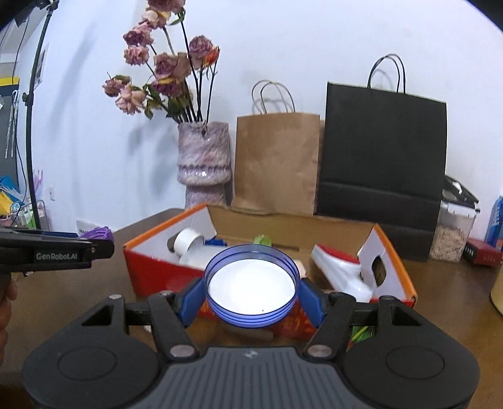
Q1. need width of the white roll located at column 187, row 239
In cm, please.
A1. 4.4cm

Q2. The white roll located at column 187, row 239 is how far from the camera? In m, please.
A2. 0.326m

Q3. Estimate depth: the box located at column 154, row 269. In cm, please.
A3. 24.2cm

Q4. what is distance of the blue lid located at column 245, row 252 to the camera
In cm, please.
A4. 16.3cm

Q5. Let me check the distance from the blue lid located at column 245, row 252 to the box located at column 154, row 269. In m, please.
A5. 0.134m

